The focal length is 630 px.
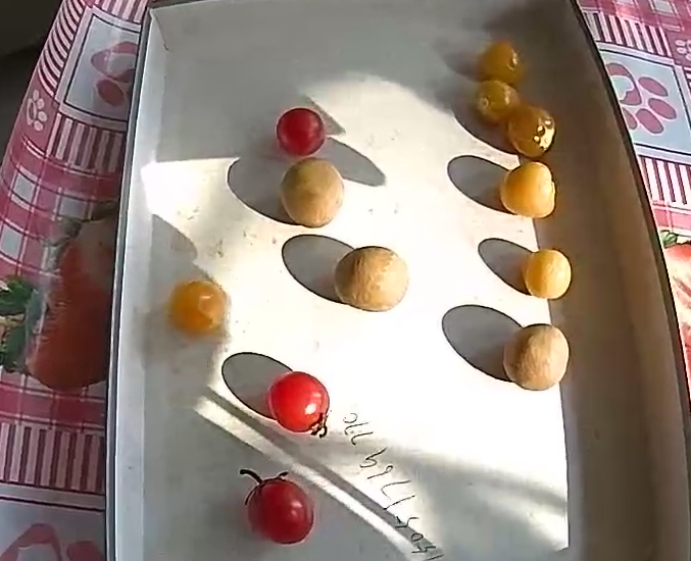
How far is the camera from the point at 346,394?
0.776 ft

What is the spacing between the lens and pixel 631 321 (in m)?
0.241

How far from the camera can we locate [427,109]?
11.32 inches

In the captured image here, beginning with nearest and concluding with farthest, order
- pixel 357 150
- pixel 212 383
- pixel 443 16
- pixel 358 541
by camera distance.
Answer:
pixel 358 541 < pixel 212 383 < pixel 357 150 < pixel 443 16

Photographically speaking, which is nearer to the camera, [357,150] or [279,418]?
[279,418]

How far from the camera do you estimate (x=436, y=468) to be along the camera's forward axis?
0.224 metres

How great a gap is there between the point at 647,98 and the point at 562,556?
0.230m

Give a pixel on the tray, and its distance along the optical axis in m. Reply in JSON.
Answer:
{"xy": [628, 279], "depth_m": 0.245}

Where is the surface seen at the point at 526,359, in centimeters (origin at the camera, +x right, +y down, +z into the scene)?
(6.5, 2.7, 21.9)

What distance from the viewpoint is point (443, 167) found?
0.275 meters

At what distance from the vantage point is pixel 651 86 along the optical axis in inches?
11.76

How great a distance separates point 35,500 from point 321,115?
0.210 metres

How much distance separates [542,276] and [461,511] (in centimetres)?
9.5

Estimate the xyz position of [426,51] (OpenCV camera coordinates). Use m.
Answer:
(0.042, -0.117, 0.303)

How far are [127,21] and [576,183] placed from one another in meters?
0.243

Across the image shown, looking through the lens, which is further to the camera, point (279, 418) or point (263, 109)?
point (263, 109)

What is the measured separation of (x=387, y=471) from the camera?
22.5cm

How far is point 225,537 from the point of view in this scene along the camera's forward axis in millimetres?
217
